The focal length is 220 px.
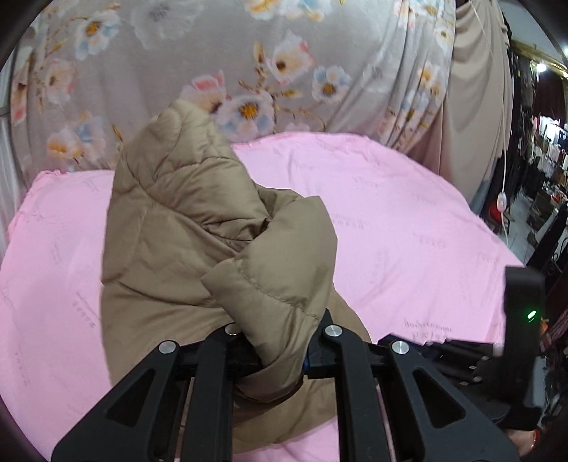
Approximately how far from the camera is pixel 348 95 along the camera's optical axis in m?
0.720

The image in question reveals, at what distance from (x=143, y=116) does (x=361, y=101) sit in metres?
0.805

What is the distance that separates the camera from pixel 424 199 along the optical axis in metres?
0.601

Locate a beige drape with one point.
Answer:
(476,117)

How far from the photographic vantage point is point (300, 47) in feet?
1.762

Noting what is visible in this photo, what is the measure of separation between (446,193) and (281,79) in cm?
73.2

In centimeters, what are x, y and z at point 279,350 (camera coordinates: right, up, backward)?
(-0.2, -4.1, -6.7)

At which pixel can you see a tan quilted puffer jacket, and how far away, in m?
(185,227), 0.136 m

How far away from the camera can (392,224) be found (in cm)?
48.0

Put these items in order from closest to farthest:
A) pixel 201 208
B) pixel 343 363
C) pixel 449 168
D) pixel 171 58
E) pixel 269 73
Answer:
pixel 343 363 < pixel 201 208 < pixel 171 58 < pixel 269 73 < pixel 449 168

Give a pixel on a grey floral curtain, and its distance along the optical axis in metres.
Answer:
(212,53), 0.466 metres

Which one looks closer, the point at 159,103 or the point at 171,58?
the point at 171,58

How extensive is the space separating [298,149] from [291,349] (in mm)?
759

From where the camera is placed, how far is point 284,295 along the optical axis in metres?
0.073

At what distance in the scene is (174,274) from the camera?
13.1 centimetres

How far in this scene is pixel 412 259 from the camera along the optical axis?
0.396 m

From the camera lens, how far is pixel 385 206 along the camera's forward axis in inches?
21.39

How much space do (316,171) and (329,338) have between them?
2.034 ft

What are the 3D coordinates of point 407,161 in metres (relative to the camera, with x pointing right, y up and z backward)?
(0.533, 0.295, -0.811)

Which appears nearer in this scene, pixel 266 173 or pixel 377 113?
pixel 266 173

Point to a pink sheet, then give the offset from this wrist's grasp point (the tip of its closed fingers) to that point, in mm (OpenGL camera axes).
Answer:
(408, 213), offset (339, 81, -401)
